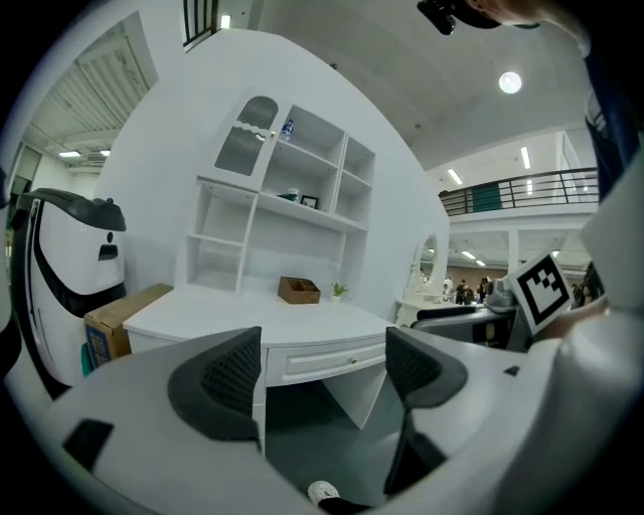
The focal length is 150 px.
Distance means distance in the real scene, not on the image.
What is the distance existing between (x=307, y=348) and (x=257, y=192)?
2.206ft

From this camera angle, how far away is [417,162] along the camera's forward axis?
1.624 m

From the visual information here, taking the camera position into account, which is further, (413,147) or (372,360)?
(413,147)

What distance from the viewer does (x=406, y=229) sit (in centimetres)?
149.1

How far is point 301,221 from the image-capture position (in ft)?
3.428

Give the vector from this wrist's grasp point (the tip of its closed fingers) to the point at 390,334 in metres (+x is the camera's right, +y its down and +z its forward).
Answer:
(0.032, -0.007, -0.030)

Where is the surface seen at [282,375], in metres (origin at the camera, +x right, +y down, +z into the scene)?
(-0.124, 0.356, 0.378)

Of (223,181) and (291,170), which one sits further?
(291,170)

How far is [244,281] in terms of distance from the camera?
2.757ft

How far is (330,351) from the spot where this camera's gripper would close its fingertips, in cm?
43.1

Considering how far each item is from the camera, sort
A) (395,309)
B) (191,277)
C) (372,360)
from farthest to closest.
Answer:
(395,309) > (191,277) > (372,360)

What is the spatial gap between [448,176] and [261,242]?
6.205m

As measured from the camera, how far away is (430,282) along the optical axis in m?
1.747

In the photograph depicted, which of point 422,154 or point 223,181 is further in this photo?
point 422,154

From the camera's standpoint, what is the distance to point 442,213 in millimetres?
1935

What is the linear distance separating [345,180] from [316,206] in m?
0.271

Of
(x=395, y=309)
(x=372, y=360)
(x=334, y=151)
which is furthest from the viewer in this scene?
(x=395, y=309)

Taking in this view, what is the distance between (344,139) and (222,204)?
88.9 cm

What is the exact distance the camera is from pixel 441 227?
191.8 centimetres

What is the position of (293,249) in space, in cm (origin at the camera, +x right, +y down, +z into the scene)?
(-20.9, -4.7, 103.1)

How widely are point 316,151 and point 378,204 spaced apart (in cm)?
69.1

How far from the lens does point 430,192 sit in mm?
1756

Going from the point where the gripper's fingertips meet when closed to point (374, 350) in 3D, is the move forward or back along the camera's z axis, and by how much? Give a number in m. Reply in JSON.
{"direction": "forward", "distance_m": 0.445}

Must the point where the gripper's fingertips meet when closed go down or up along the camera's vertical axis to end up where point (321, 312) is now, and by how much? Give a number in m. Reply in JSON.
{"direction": "down", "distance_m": 0.219}

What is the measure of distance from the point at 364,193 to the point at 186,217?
107.2cm

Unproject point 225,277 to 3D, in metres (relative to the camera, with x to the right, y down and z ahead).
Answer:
(-0.592, 0.124, 0.826)

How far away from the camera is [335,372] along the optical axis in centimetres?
46.6
